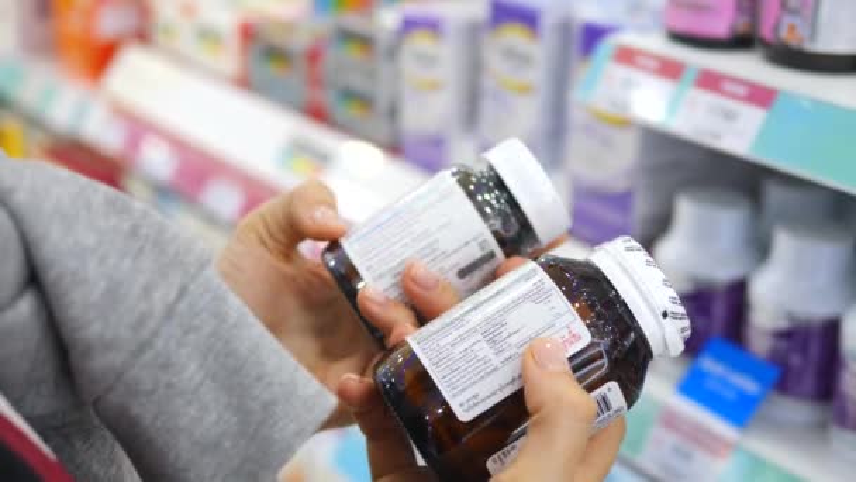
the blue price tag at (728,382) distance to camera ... 83.2 cm
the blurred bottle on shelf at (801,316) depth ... 80.1 cm
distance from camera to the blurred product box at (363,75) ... 116.2 cm
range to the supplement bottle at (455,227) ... 70.3 cm
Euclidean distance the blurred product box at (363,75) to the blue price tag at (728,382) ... 44.5 cm
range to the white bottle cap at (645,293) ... 64.4 cm
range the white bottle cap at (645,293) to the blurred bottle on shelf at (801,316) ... 19.0 cm
